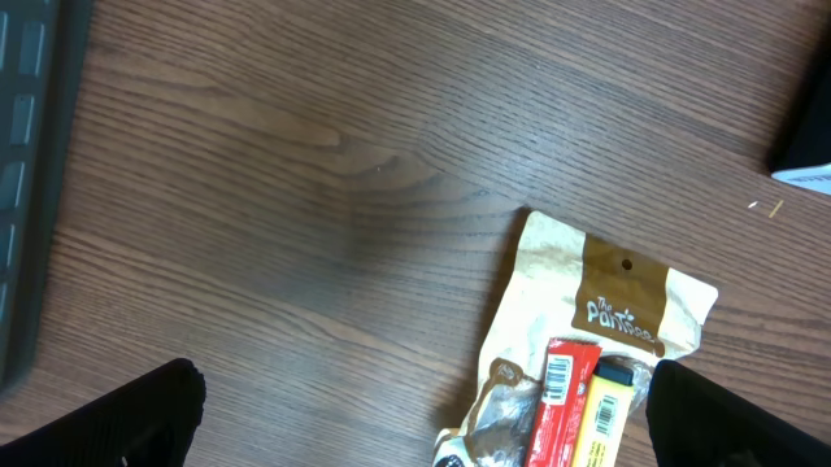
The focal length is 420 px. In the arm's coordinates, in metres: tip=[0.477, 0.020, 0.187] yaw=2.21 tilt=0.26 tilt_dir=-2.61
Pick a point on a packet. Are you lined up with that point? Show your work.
Packet: at (592, 293)
Spot straight below the gripper: (407, 228)
Error right in the picture: about 0.115 m
Error up in the picture: about -0.035 m
Picture right, in the arm's axes = (cos(yaw), sin(yaw)) = (cos(2.21), sin(2.21)) = (-0.597, 0.803)
Picture up, in the arm's axes = (-sin(yaw), cos(yaw)) = (-0.803, -0.597)
Move = error right * picture right + error up * picture up = 0.115 * (-0.597, 0.803) + (-0.035) * (-0.803, -0.597) = (-0.041, 0.113) m
Goal = tip + move = (0.477, 0.020) + (-0.041, 0.113) = (0.436, 0.133) m
Length of the move = sqrt((-0.041)^2 + 0.113^2) = 0.120 m
Lined up (within 0.02 m)? 0.120 >= 0.02, so no
